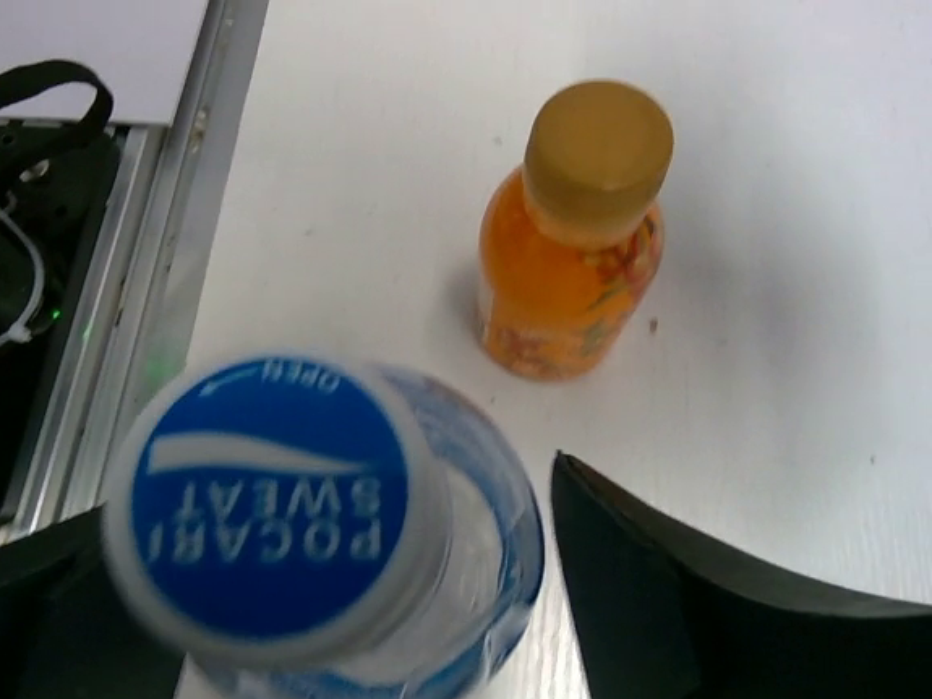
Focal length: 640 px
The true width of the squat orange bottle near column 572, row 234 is 0.058 m.
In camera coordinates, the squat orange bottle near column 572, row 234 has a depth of 0.184 m.
